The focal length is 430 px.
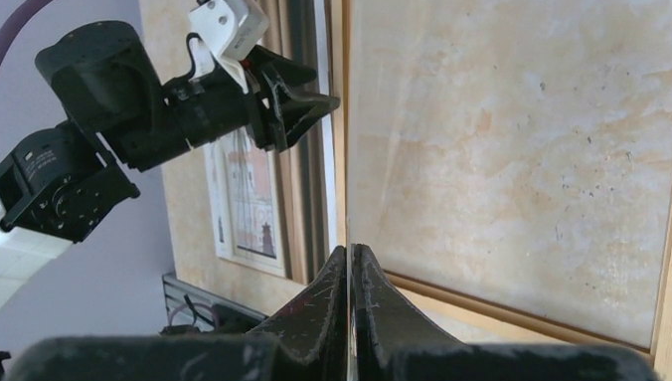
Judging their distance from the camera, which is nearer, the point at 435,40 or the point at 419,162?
the point at 435,40

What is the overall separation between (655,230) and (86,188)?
431mm

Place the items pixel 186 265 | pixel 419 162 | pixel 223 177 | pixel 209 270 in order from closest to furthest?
pixel 419 162, pixel 223 177, pixel 209 270, pixel 186 265

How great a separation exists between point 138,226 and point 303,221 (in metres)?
0.481

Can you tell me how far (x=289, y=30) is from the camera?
535mm

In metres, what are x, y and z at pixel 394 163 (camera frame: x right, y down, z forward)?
(0.063, -0.029, 0.456)

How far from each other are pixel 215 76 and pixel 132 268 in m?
0.659

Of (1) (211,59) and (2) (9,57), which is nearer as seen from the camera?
(1) (211,59)

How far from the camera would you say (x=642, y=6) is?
0.922 ft

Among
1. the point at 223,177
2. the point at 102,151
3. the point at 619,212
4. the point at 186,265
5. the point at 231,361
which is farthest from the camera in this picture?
the point at 186,265

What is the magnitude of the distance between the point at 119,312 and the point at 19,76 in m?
0.464

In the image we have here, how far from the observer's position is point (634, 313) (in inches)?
12.31

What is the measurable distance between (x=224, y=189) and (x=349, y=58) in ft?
1.082

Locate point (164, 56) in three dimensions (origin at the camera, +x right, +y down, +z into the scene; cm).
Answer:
(-30.3, -23.8, 78.1)

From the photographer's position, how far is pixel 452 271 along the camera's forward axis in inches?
16.68

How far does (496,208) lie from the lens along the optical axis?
38.0cm

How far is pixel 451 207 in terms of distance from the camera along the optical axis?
16.30 inches

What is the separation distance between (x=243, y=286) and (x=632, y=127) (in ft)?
1.937

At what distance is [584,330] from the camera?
34.1 cm

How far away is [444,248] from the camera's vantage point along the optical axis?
16.77 inches

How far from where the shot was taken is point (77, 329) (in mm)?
826

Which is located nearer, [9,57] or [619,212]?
[619,212]

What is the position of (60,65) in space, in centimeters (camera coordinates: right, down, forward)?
(-18.8, -8.5, 30.4)
